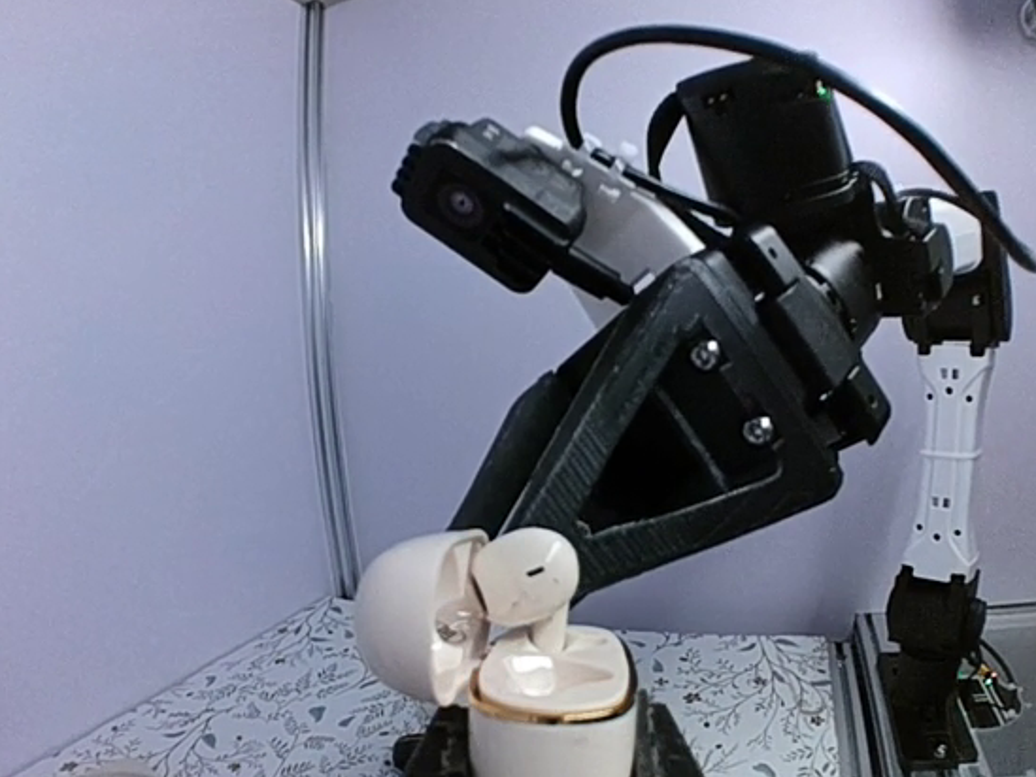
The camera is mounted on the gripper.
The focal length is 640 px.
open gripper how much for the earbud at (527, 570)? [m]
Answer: 0.015 m
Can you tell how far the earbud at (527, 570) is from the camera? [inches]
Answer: 3.6 in
